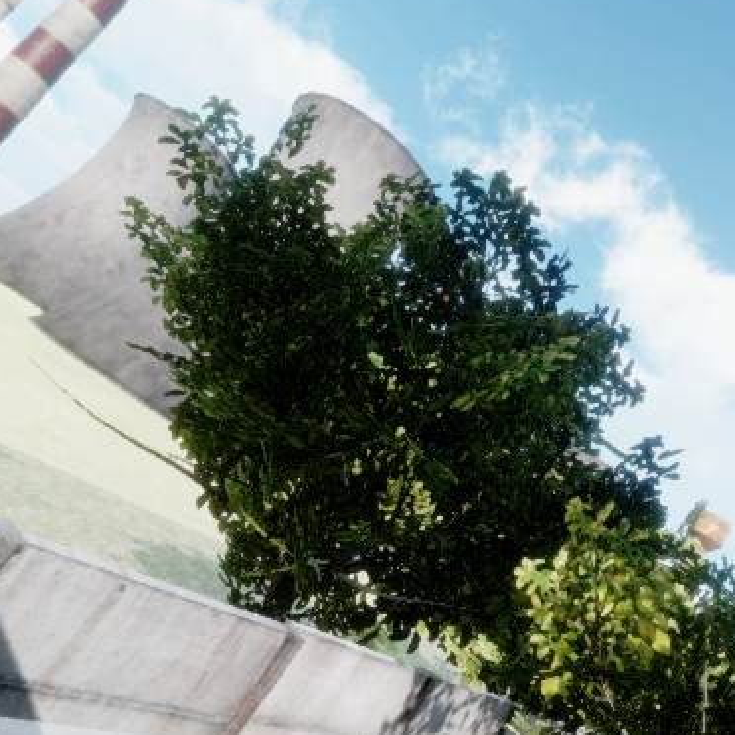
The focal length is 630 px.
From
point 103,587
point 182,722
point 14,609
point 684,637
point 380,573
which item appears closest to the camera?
point 14,609

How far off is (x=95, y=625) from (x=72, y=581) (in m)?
0.46

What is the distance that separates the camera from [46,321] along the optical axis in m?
74.7

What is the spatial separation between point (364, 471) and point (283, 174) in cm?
397

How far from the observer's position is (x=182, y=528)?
86.3ft

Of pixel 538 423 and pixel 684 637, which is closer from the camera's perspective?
pixel 684 637

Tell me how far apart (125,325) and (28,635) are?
71617mm

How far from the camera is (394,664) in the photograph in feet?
24.7

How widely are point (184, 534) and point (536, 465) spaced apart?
20.8 metres

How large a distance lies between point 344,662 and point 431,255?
4612 mm

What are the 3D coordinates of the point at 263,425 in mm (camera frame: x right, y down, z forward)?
(-1181, 704, 7671)

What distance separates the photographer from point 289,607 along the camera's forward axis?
925 centimetres

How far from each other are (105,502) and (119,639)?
1935 cm

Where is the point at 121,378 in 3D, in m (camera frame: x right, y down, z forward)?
(-24.73, 1.24, 68.11)

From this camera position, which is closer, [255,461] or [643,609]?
[643,609]

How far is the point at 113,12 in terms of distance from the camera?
204ft

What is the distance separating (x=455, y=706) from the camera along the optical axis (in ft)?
28.8

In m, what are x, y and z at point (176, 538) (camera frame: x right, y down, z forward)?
(-6.90, 6.38, 24.21)

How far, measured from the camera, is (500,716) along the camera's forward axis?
9.79m

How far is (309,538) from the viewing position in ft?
26.8

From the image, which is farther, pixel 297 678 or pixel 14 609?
pixel 297 678

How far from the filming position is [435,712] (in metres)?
8.49

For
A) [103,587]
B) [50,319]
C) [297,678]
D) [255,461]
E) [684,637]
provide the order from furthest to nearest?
1. [50,319]
2. [255,461]
3. [684,637]
4. [297,678]
5. [103,587]
